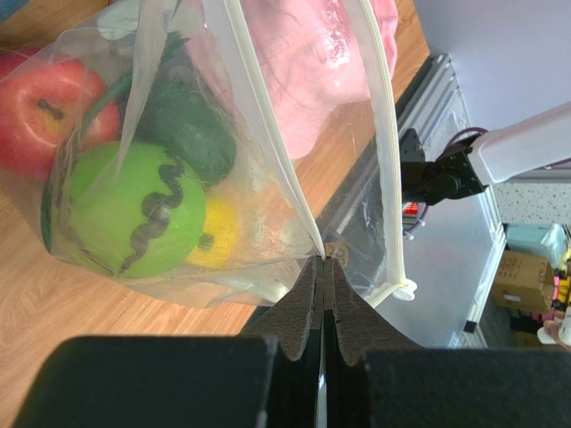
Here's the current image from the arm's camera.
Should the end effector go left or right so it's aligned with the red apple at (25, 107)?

Left

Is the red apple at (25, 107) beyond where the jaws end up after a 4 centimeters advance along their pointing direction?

Yes

